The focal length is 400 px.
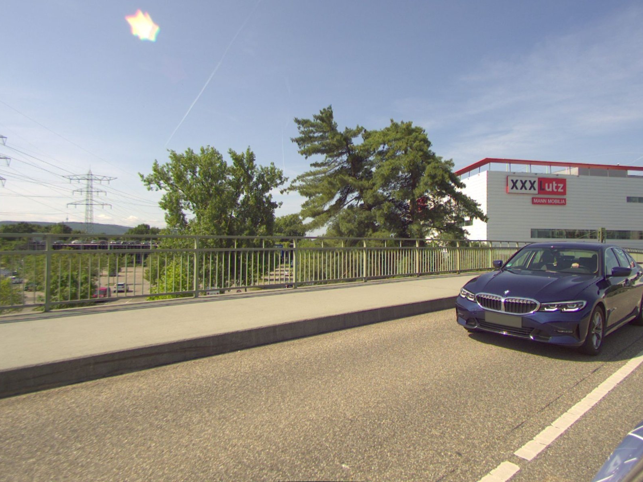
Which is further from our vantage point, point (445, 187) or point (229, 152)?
point (229, 152)

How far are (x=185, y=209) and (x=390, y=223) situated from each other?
32.6m

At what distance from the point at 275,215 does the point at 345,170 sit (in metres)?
27.5

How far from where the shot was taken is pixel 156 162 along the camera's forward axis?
4449cm

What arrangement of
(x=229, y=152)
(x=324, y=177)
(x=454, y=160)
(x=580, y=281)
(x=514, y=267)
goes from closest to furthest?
(x=580, y=281) < (x=514, y=267) < (x=454, y=160) < (x=324, y=177) < (x=229, y=152)

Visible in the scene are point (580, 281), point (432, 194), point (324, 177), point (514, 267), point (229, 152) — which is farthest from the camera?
point (229, 152)

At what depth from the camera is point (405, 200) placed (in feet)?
82.6

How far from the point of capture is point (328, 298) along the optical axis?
26.0 feet

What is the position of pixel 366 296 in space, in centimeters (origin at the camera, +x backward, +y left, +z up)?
(-833, -93, -111)

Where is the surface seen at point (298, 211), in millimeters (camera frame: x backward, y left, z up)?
(-27261, 1551, 1921)

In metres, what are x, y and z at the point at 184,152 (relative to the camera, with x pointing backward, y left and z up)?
(-43.04, 14.80, 9.27)

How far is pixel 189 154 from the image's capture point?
4303 centimetres

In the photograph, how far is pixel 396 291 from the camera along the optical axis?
356 inches

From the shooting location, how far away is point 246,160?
45313mm

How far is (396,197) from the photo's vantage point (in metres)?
20.2

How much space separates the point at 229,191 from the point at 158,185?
10666 mm

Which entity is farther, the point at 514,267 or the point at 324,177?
the point at 324,177

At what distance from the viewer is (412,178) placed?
77.5 ft

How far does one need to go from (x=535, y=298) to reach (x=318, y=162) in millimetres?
19540

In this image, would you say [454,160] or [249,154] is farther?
[249,154]

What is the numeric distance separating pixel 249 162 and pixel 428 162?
2831cm

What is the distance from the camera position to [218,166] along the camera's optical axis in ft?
159

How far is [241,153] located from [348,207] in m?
25.0
